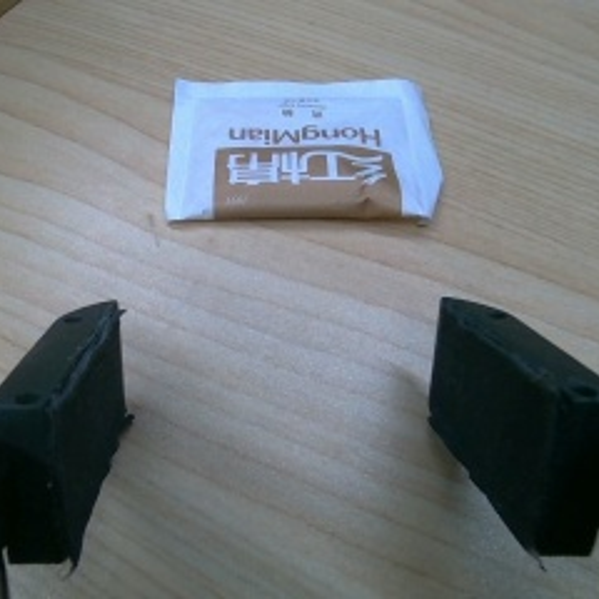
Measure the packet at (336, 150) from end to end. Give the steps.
True span ≈ 6.7 cm
Endpoints: (170, 150), (433, 150)
Span in the image = 433 - 170 = 263 px
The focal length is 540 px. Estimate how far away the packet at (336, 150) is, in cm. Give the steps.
Distance = focal length * true span / span in the image = 540 * 6.7 / 263 = 13.8 cm
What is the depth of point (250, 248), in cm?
12.7
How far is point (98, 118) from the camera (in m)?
0.150
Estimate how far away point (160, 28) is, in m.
0.170
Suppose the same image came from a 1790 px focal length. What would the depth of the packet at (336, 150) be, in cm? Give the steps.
Distance = focal length * true span / span in the image = 1790 * 6.7 / 263 = 45.6 cm
